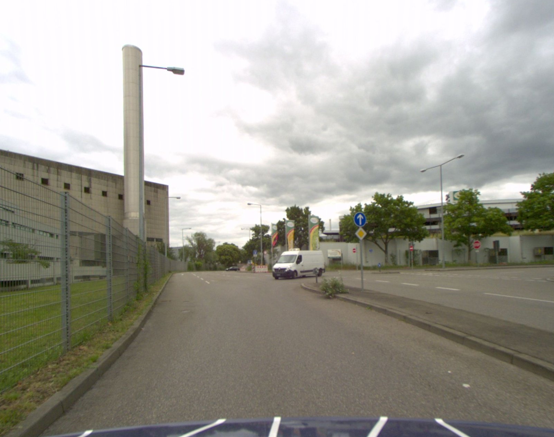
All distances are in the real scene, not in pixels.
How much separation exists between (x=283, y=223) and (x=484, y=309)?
45255 millimetres

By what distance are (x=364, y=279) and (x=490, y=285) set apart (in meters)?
8.16

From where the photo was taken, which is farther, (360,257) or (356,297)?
(360,257)

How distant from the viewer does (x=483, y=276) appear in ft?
81.8

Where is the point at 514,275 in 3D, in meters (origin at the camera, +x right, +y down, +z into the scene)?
(19.26, 4.66, 25.07)

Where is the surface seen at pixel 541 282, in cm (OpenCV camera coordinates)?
(1593, 387, 1861)

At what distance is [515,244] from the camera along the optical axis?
47500mm

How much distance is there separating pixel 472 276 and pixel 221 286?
2025 centimetres

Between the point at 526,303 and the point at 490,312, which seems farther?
the point at 526,303

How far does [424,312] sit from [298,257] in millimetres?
18357

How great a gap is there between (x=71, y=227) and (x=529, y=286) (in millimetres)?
19889

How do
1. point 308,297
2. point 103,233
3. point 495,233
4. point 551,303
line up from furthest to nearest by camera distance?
point 495,233, point 308,297, point 551,303, point 103,233

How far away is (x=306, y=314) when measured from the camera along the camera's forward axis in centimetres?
913

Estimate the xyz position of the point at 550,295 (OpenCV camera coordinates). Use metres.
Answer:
(10.69, 3.04, 11.99)

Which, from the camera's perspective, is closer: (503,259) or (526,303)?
(526,303)

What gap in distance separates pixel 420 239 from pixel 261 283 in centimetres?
3093

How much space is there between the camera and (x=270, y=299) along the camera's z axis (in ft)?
43.3

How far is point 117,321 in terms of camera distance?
7681 mm

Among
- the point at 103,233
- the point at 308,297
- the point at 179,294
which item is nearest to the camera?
the point at 103,233

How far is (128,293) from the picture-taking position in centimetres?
974

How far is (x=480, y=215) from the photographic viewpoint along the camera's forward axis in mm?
44082

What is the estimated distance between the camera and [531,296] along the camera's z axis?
1179cm

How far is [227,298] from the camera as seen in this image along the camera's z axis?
46.1ft
